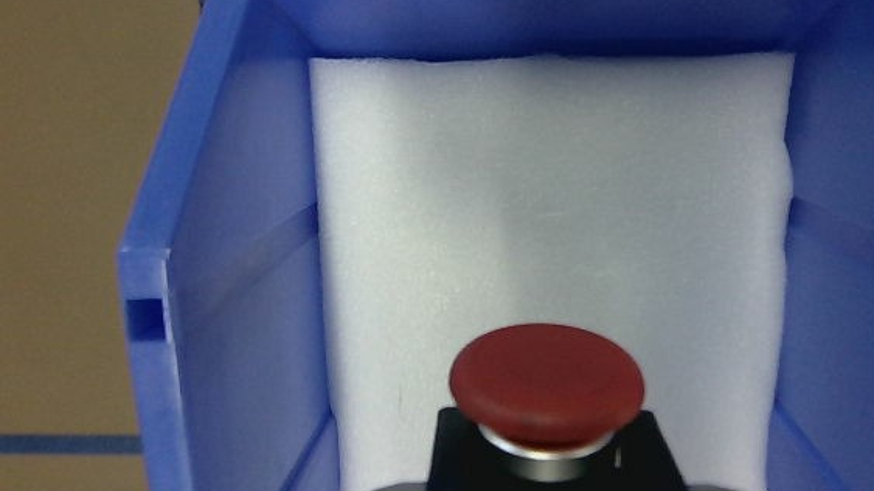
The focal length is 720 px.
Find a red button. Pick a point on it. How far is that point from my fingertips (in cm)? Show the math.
Where the fingertips would meet: at (556, 450), depth: about 16.0 cm
Red button: at (547, 384), depth: about 13.8 cm
Forward = object depth - fingertip depth = 13.8 - 16.0 = -2.2 cm
Right of the fingertips: about -0.4 cm
Down from the fingertips: about -2.1 cm
Distance = sqrt(forward^2 + right^2 + down^2) = sqrt((-2.2)^2 + (-0.4)^2 + (-2.1)^2) = 3.1 cm
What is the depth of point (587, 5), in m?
0.225
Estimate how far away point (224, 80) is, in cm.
19.1
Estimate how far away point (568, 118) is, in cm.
25.6
